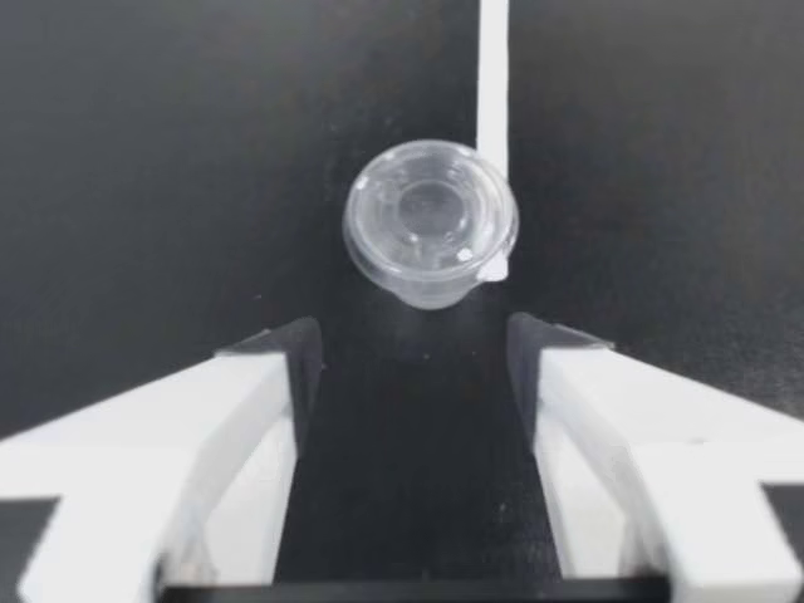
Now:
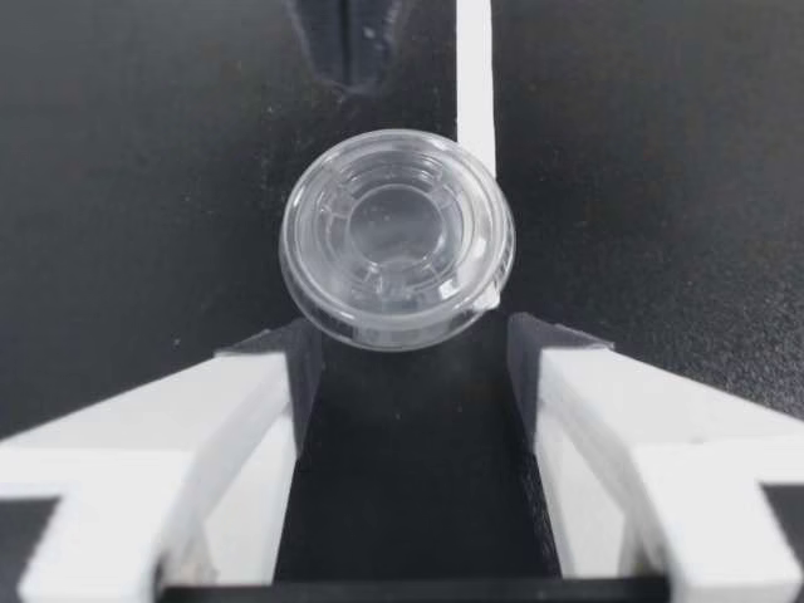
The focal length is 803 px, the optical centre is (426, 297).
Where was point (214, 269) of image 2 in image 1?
[288, 246]
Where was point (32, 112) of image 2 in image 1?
[145, 124]
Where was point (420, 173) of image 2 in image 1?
[449, 173]
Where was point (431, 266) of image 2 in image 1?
[453, 240]
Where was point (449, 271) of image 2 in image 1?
[466, 244]
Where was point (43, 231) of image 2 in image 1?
[155, 215]
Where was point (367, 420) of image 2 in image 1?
[405, 359]
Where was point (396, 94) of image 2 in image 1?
[431, 115]
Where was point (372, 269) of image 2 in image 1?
[412, 238]
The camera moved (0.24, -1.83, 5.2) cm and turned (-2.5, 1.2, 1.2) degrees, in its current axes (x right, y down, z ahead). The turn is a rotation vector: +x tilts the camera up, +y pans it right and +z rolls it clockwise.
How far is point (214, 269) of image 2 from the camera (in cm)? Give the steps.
Same point in image 1: (288, 246)
Lens distortion: small
With the camera's turn undone = (288, 246) rotated by (2.5, -1.2, -1.2) degrees = (269, 214)
Parallax in x = 269 - 214 = 55 px
Pixels from centre = 269 - 426 = -157 px
Depth = (focal length * move right - pixels from centre * move ahead) / parallax = (803 * 0.24 - (-157) * 5.2) / 55 = (192.72 - (-816.4)) / 55 = 1009.12 / 55 = 18.3 cm
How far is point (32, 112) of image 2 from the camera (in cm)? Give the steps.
Same point in image 1: (145, 124)
Lens distortion: small
With the camera's turn undone = (145, 124) rotated by (2.5, -1.2, -1.2) degrees = (119, 92)
Parallax in x = 119 - 32 = 87 px
Pixels from centre = 119 - 426 = -307 px
Depth = (focal length * move right - pixels from centre * move ahead) / parallax = (803 * 0.24 - (-307) * 5.2) / 87 = (192.72 - (-1596.4)) / 87 = 1789.12 / 87 = 20.6 cm
